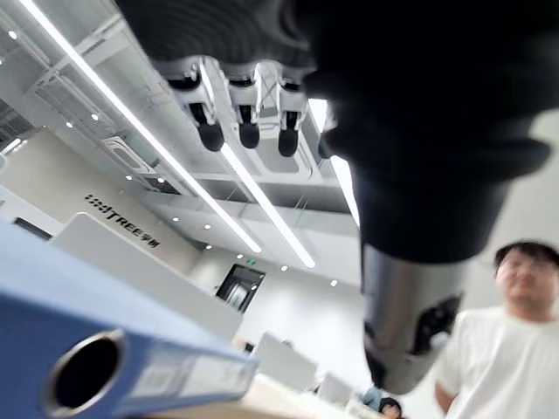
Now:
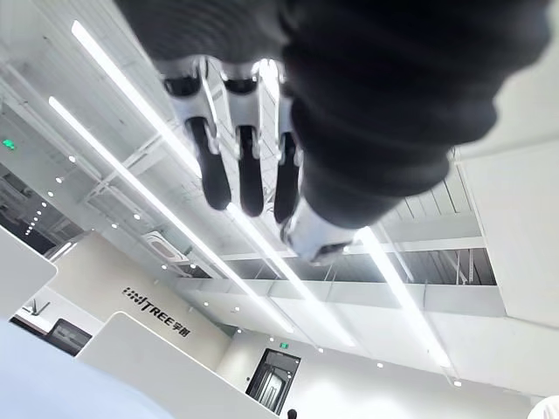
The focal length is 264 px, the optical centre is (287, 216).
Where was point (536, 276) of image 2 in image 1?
hidden
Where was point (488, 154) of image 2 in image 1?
hidden
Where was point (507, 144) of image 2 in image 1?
hidden
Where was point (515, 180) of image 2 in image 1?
hidden
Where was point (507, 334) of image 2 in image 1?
hidden
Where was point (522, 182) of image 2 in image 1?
hidden
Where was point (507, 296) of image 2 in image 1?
hidden
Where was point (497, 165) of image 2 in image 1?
hidden
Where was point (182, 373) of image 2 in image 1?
[152, 274]
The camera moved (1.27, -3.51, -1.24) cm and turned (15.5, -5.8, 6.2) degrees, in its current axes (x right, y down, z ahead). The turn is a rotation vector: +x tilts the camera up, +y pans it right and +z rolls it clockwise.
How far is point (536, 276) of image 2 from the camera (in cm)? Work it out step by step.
Same point in image 1: hidden, so can't triangulate
Depth by eye ≈ 182.9 cm
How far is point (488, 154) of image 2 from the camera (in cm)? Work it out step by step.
Same point in image 1: hidden, so can't triangulate
Depth by eye ≈ 146.9 cm
